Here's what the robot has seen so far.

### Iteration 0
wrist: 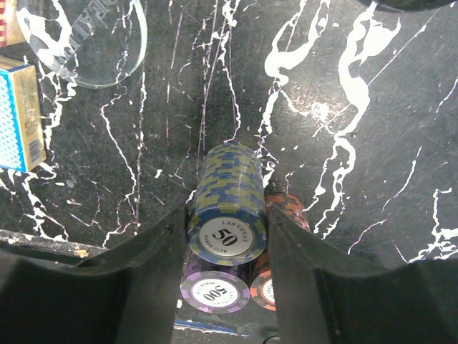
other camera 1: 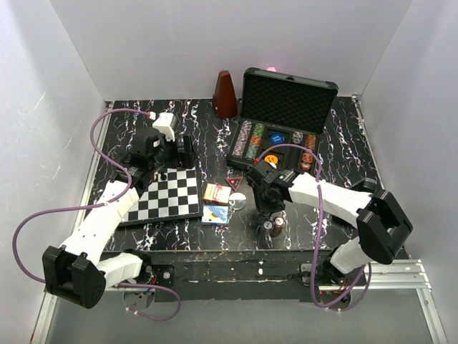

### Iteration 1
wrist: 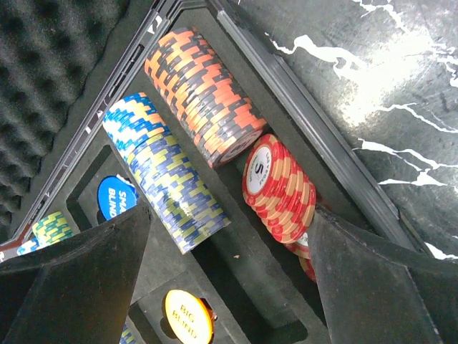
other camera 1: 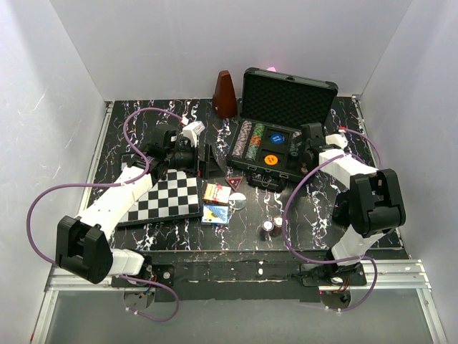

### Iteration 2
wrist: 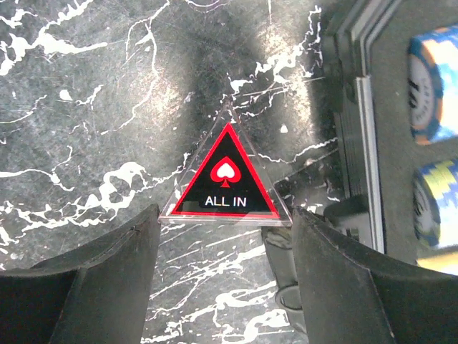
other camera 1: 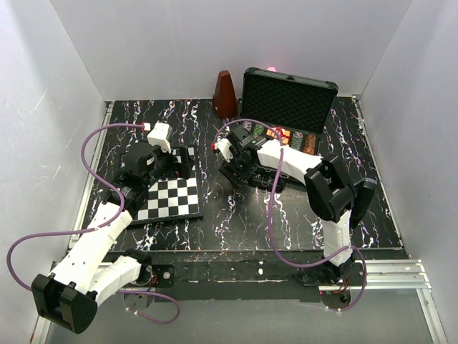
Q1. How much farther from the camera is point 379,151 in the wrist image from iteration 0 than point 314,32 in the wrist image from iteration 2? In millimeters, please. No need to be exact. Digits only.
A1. 39

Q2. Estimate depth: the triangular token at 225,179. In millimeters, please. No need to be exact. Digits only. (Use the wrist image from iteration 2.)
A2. 135

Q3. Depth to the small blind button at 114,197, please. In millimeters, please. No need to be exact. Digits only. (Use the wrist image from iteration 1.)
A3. 232

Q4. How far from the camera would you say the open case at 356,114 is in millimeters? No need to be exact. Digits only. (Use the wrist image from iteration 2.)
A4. 110

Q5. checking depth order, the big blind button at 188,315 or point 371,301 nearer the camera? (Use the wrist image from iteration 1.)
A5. point 371,301

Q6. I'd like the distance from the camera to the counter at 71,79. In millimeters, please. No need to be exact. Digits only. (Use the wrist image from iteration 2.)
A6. 154

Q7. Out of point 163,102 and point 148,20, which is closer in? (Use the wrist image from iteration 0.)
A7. point 148,20

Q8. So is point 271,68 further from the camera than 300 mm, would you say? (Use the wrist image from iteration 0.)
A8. no

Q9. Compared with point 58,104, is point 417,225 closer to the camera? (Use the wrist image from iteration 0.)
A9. no

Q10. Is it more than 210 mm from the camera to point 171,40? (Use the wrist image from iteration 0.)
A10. no

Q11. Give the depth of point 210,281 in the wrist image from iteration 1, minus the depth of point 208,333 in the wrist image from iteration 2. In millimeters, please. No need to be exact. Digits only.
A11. -73

